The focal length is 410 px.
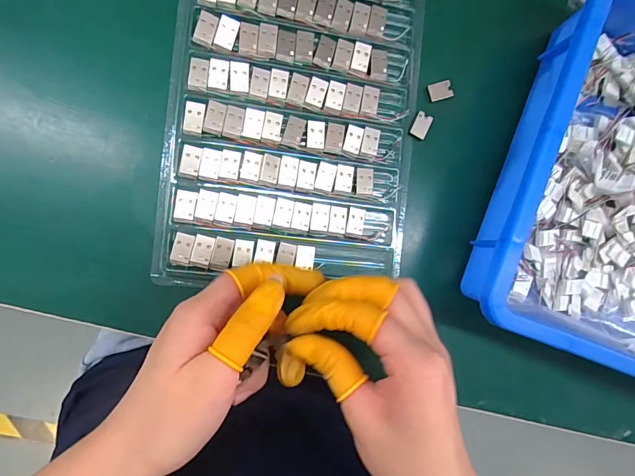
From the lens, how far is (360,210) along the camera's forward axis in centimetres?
28.4

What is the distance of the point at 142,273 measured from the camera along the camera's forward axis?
0.26 meters

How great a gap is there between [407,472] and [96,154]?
0.829 feet

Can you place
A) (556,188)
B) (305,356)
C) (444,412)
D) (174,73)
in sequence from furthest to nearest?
(556,188) > (174,73) > (305,356) > (444,412)

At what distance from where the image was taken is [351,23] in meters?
0.28

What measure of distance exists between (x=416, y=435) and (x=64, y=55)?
0.29 meters

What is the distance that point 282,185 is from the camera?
273 millimetres

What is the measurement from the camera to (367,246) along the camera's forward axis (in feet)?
0.94

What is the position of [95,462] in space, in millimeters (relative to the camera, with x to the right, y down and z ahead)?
(-105, 106, 195)

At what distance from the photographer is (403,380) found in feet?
0.65

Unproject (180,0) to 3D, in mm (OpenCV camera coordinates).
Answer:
(-87, -152, 263)

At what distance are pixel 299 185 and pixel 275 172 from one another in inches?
0.70

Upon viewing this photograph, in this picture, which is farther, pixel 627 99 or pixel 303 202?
pixel 627 99

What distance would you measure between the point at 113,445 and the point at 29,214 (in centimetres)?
14.9

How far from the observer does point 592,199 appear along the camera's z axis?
0.31 m

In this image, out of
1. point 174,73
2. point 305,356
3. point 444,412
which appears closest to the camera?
point 444,412

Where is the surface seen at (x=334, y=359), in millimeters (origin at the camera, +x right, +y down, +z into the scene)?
(9, 65, 222)

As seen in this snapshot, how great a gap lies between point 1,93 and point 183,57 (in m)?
0.11

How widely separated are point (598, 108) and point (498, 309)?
7.58 inches

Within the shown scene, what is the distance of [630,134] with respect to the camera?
1.013 ft

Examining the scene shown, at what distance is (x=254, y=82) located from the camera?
10.55 inches

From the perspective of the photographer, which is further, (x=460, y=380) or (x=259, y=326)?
(x=460, y=380)
